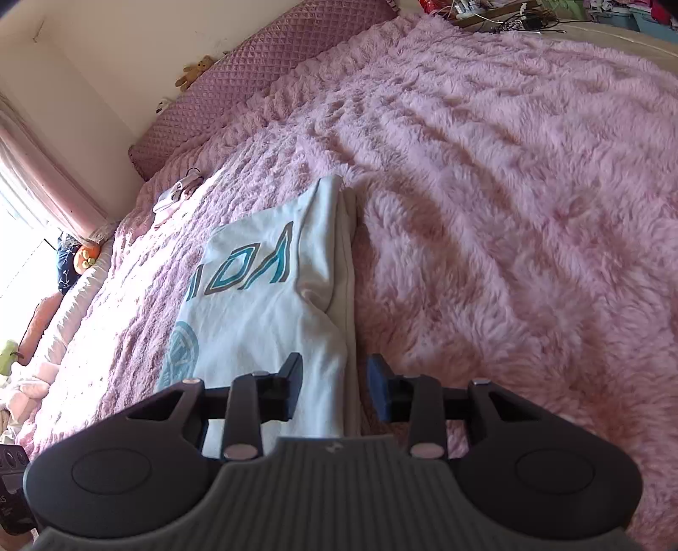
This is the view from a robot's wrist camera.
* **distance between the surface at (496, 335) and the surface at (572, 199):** 11.2cm.
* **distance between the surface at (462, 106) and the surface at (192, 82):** 209.4cm.
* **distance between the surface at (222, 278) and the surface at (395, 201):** 20.9cm.
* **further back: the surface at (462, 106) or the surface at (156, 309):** The surface at (156, 309).
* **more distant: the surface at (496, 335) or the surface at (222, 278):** The surface at (222, 278).
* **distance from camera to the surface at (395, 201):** 26.2cm.
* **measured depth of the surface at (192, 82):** 168.0cm.
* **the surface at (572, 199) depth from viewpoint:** 16.3cm.
